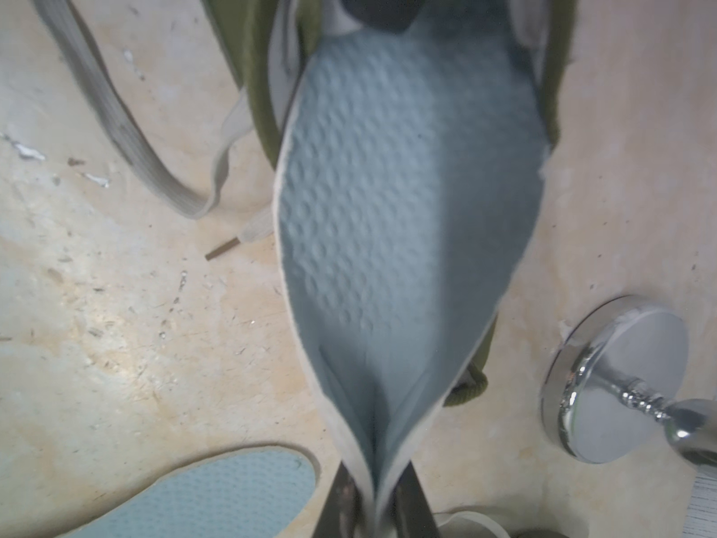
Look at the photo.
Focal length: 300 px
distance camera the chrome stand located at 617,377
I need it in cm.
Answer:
23.3
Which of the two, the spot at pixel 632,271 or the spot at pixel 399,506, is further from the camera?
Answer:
spot at pixel 632,271
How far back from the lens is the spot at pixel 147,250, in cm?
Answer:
14.8
